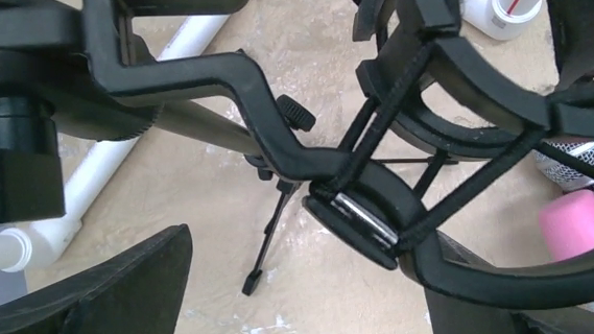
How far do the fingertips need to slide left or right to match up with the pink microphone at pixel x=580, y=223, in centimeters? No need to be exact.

right 15cm

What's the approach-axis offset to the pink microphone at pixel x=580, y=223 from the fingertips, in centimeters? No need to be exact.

7cm

